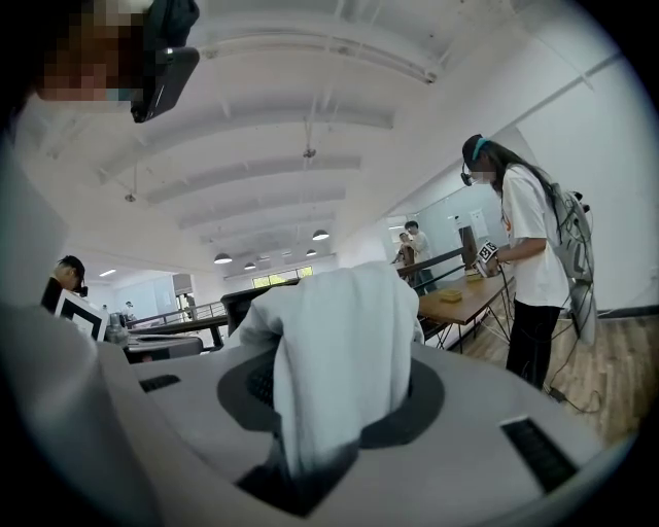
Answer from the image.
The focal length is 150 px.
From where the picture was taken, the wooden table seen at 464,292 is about 3.3 feet away.
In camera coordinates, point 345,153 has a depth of 10.7 feet.
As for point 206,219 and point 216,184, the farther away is point 206,219.
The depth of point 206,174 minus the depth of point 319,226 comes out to -12.9 feet.
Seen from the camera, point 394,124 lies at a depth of 7.5 feet.
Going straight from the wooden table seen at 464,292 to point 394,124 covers 10.2 feet.
